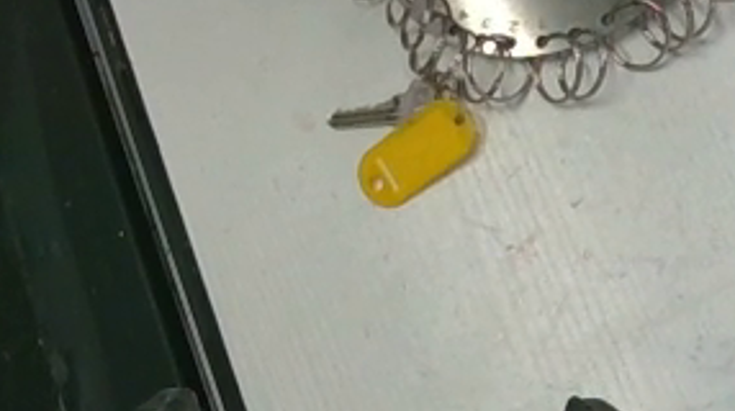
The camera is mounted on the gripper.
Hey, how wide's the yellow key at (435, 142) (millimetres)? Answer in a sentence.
The yellow key at (435, 142) is approximately 23 millimetres in width.

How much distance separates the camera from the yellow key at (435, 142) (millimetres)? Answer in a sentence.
The depth of the yellow key at (435, 142) is 347 millimetres.

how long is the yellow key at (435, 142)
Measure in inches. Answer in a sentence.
Taking its longest dimension, the yellow key at (435, 142) measures about 1.9 inches.

